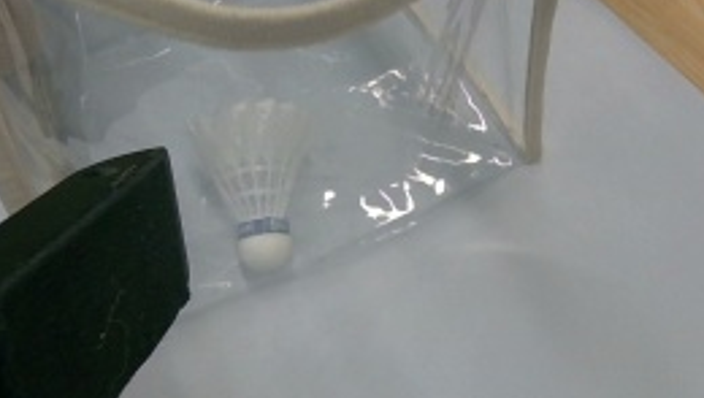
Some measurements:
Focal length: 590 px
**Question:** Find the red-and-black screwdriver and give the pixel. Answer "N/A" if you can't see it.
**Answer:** N/A

**Question:** From this vantage point, how far off is point (634,204)?
**Answer:** 30.8 centimeters.

**Question:** which one closer to camera, point (320,85) or point (410,383)?
**Answer:** Point (410,383).

**Question:** Find the white shuttlecock and give the pixel. Answer "N/A" if you can't see it.
**Answer:** (255,185)

